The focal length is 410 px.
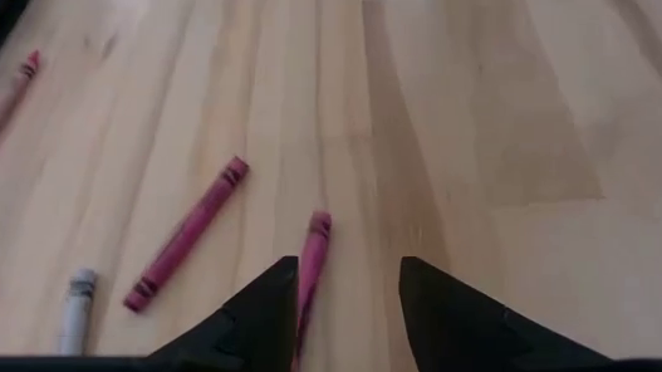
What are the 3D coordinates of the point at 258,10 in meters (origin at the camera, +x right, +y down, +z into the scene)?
(-0.046, -0.110, 0.260)

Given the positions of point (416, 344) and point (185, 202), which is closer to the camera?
point (416, 344)

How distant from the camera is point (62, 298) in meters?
0.168

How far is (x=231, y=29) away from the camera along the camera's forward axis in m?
0.253

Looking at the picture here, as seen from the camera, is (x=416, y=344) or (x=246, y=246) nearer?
(x=416, y=344)

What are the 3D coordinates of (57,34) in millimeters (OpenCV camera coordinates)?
(-185, -102, 272)

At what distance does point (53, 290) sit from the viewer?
171mm

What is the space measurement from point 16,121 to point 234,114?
0.132 m

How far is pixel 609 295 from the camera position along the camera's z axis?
0.479 feet

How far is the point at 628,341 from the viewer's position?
0.451 ft

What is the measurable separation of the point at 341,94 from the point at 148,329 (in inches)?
5.58

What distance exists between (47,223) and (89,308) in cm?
5.8

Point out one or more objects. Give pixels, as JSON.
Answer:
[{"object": "magenta crayon", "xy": [307, 283]}]

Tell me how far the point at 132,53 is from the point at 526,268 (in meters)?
0.248

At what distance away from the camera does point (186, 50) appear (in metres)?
0.247

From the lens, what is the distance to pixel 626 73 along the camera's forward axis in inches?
7.84

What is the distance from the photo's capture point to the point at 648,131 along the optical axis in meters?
0.181

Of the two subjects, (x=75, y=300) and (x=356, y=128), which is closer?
(x=75, y=300)
